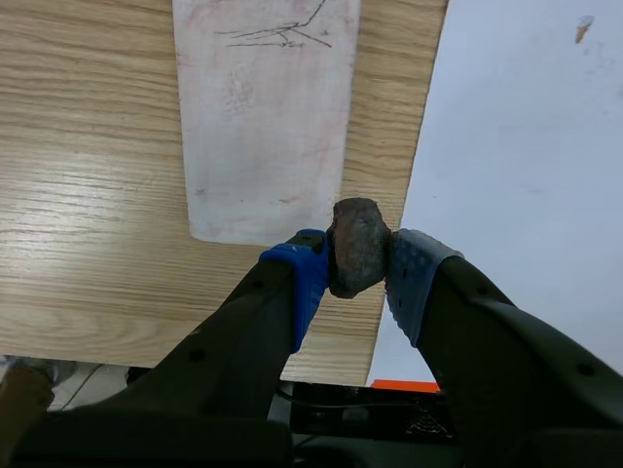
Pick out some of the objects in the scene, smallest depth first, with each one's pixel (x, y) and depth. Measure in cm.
white rectangular board: [265, 86], 13.4 cm
white paper sheet: [518, 168], 16.2 cm

